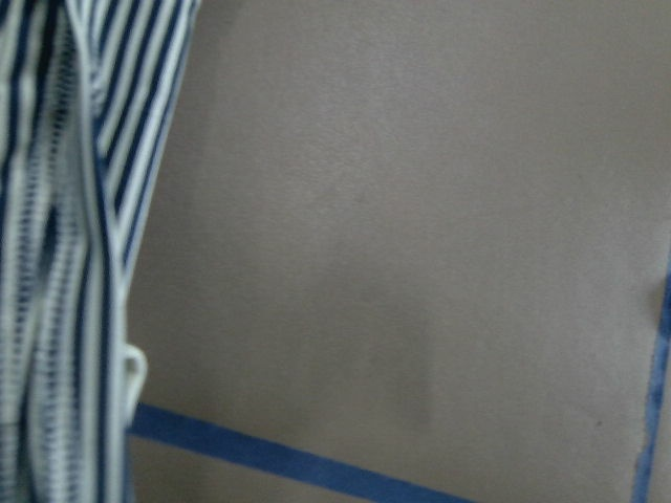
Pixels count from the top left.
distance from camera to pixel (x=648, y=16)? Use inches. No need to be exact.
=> It's roughly 11 in from the lens.
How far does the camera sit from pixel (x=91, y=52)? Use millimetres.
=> Looks like 150 mm.
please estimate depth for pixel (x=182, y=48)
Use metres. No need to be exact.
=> Maybe 0.16 m.
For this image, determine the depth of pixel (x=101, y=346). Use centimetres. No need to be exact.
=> Approximately 14 cm.
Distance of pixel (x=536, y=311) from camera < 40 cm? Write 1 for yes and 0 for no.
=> 1
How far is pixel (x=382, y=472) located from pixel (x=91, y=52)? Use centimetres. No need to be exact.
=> Roughly 17 cm.
